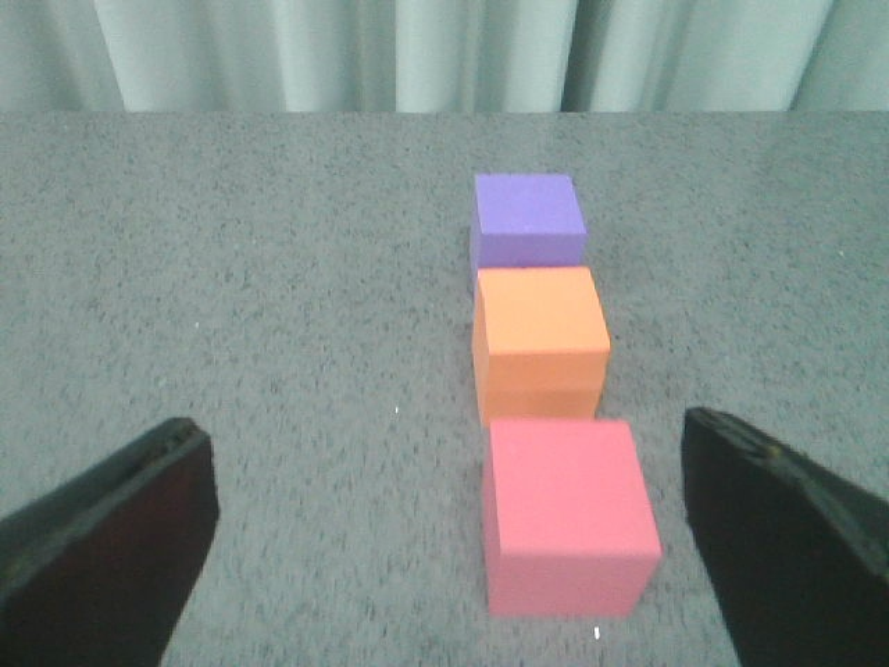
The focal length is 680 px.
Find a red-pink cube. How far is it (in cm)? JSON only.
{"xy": [572, 545], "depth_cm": 25.2}
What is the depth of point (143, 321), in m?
0.411
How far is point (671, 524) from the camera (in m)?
0.325
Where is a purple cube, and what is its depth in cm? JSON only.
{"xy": [529, 218], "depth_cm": 39.8}
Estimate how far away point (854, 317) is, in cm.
43.0
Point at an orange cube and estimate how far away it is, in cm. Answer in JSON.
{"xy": [542, 343], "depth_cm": 32.2}
